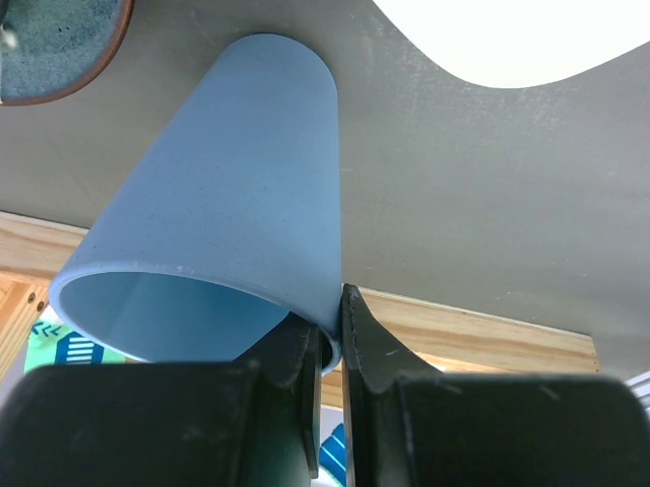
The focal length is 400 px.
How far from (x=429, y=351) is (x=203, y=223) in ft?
0.889

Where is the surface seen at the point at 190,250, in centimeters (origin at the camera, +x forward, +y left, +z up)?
(9.4, 3.3, -0.1)

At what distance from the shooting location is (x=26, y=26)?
6.21 inches

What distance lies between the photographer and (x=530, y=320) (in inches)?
14.01

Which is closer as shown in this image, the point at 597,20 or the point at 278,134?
the point at 597,20

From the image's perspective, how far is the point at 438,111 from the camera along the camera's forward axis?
19.6 centimetres

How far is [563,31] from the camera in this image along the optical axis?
8.7 cm

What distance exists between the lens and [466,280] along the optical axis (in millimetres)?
317

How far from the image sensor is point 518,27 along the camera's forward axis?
0.088 metres

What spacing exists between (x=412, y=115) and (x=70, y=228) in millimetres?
296

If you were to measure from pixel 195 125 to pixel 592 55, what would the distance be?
0.364 ft

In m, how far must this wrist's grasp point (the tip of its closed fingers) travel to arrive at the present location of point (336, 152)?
0.057

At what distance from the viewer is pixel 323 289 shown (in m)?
0.113

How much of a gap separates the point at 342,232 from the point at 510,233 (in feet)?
0.374

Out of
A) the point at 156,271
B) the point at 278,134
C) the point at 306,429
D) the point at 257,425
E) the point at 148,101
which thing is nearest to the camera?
the point at 257,425

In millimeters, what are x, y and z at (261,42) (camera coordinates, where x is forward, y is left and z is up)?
(168, 29, 86)

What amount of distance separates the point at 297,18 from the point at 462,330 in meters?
0.277

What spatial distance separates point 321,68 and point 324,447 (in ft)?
0.996

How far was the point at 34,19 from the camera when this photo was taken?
0.155m

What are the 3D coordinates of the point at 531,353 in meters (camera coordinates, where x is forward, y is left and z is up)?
(0.343, -0.176, -0.096)

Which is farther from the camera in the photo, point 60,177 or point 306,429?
point 60,177

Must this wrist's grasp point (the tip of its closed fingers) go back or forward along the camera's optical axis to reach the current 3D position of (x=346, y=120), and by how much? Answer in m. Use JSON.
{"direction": "forward", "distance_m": 0.059}

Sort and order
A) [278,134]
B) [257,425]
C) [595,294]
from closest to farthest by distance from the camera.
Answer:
[257,425]
[278,134]
[595,294]

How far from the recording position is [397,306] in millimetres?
345

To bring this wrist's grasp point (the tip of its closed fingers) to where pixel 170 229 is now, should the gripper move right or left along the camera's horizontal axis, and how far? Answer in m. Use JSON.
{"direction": "left", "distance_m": 0.040}

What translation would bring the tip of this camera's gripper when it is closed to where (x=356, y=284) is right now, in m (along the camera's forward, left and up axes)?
(0.196, -0.022, -0.016)

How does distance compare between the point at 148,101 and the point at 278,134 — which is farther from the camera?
the point at 148,101
